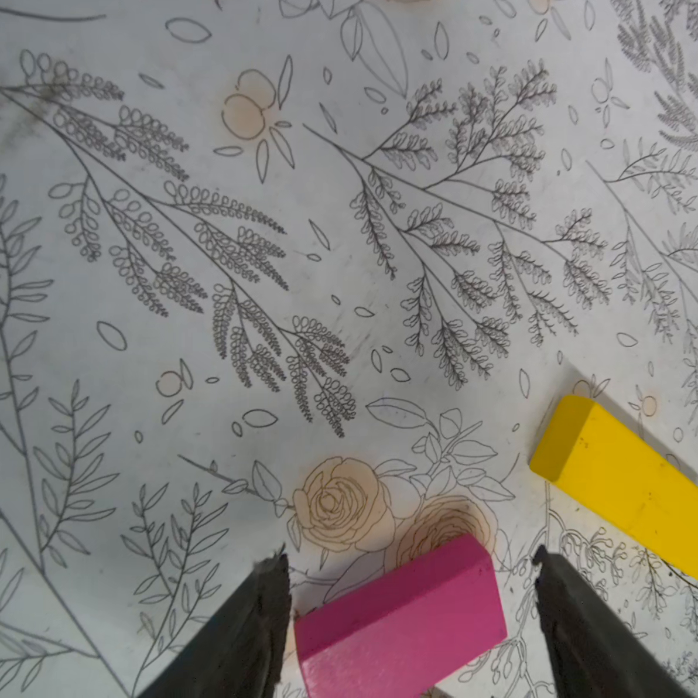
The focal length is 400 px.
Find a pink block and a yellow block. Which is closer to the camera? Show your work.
Pink block: at (381, 643), depth ≈ 11.0 cm
Yellow block: at (592, 457), depth ≈ 13.3 cm
Compare the depths: 11.0 < 13.3
Closer to the camera: pink block
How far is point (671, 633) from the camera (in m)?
0.17
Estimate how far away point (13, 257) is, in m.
0.09
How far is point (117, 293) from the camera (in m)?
0.10
